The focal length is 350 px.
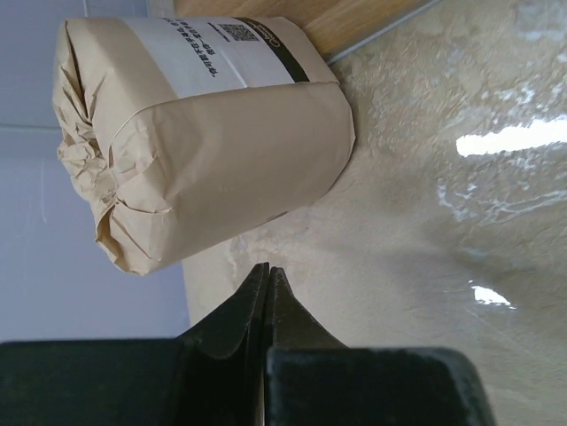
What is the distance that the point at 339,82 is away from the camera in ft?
0.636

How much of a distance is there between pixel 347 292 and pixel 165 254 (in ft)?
0.377

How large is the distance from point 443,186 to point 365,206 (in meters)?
0.045

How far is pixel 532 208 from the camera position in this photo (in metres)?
0.133

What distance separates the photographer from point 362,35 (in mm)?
173

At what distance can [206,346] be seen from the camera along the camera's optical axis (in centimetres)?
6.7

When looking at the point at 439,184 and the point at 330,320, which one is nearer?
the point at 439,184

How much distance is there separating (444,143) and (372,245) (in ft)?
0.216

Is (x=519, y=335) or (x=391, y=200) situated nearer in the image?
(x=519, y=335)

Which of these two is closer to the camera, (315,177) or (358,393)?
(358,393)

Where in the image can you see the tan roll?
[204, 133]

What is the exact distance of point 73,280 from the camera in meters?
0.347

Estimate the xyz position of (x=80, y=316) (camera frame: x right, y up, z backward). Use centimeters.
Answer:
(-21.4, -10.3, -35.0)

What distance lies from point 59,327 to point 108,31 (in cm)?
32.3

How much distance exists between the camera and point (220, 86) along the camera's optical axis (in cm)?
12.9

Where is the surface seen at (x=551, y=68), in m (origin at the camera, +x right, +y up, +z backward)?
(0.095, 0.053, -0.123)

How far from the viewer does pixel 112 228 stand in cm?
15.1

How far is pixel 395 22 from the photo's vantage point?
16.4cm
